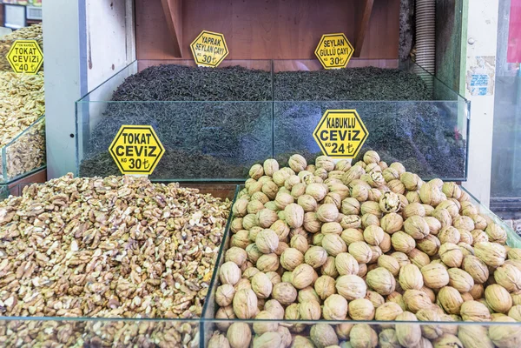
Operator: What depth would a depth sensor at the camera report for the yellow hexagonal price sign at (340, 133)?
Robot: 112 cm.
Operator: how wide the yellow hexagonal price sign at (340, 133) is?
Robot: 10 cm.
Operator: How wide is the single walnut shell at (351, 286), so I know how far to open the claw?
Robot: 3 cm.
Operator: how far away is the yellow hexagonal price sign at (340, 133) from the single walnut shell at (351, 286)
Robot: 40 cm.
